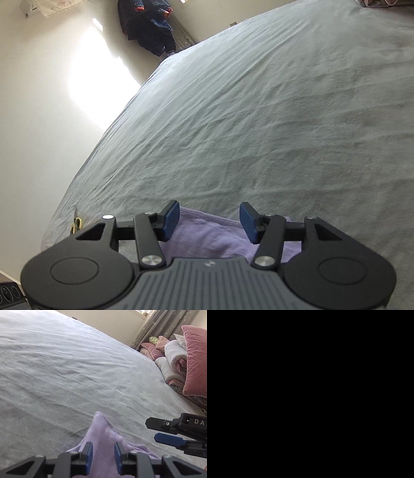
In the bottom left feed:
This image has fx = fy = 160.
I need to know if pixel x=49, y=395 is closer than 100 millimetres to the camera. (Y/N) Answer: N
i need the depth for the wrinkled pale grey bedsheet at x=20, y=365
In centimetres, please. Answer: 33.5
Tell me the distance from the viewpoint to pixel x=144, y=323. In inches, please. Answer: 89.9
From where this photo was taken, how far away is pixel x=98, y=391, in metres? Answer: 0.422
